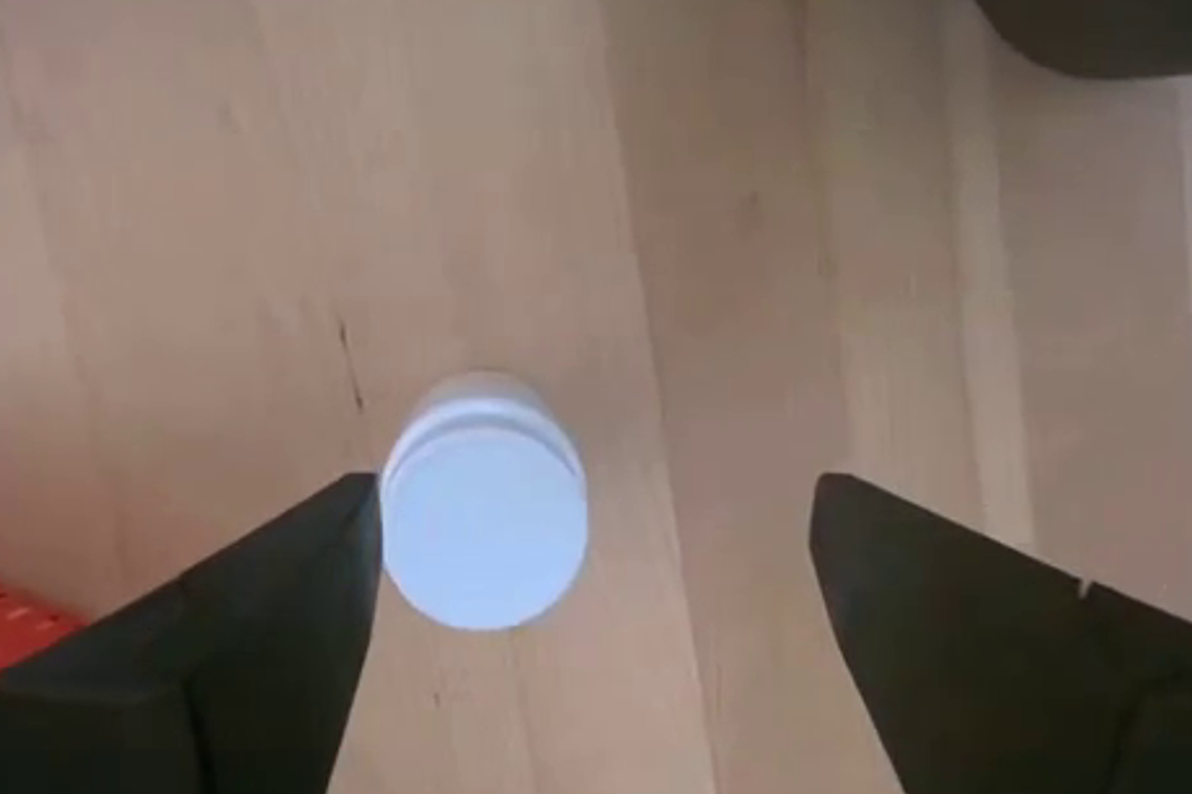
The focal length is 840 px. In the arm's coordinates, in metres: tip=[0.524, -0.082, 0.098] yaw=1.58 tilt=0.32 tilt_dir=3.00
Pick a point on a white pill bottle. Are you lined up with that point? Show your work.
White pill bottle: pixel (484, 536)
Going straight down, the gripper lands at: (561, 494)
Error right in the image ≈ -0.012 m
Error up in the image ≈ -0.008 m
Image right, in the arm's axes = (cos(yaw), sin(yaw)) = (cos(1.58), sin(1.58)) = (-0.009, 1.000)
Image up, in the arm's axes = (-sin(yaw), cos(yaw)) = (-1.000, -0.009)
Move = error right × image right + error up × image up = -0.012 × (-0.009, 1.000) + (-0.008) × (-1.000, -0.009) = (0.008, -0.012) m
Target = tip + move = (0.524, -0.082) + (0.008, -0.012) = (0.532, -0.094) m
Length of the move = √(0.008² + (-0.012)²) = 0.014 m
Lined up (within 0.02 m)? 0.014 < 0.02, so yes
